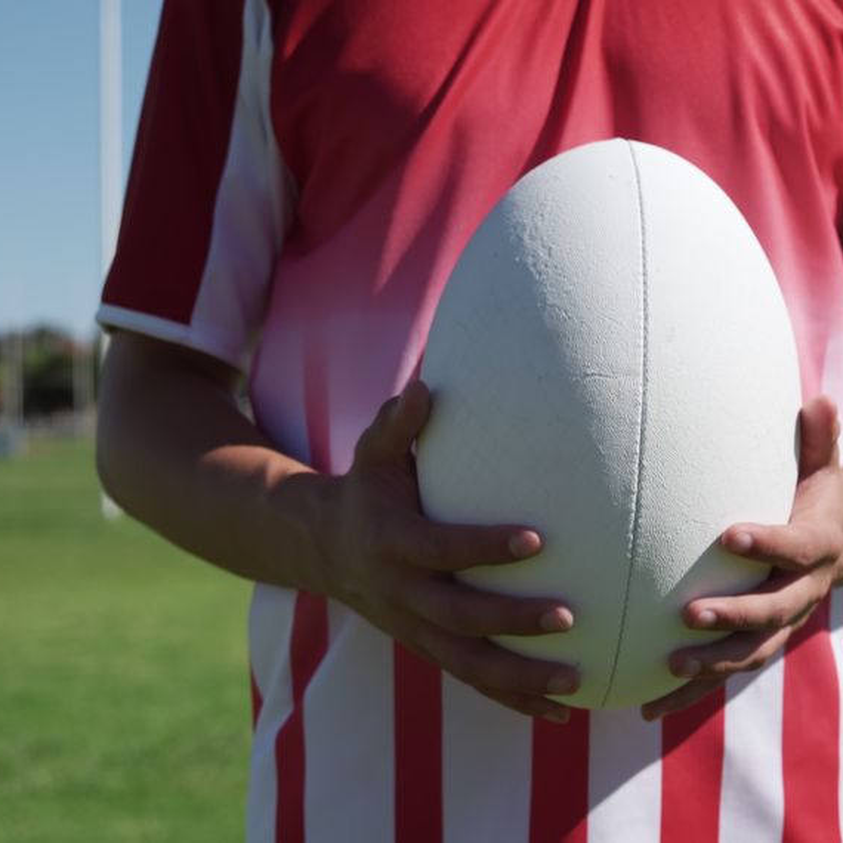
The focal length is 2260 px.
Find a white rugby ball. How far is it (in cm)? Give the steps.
Pixel: (613, 403)
Opposite edges: (608, 144), (617, 704)
Apparent size = √((617 − 608)² + (704 − 144)²) = 560 px
True size ≈ 28.0 cm
Distance from the camera = focal length × true size ÷ apparent size = 2260 × 28.0 ÷ 560 = 113.0 cm
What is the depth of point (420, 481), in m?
1.131
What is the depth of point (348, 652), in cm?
124.8
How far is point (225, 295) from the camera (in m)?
1.284
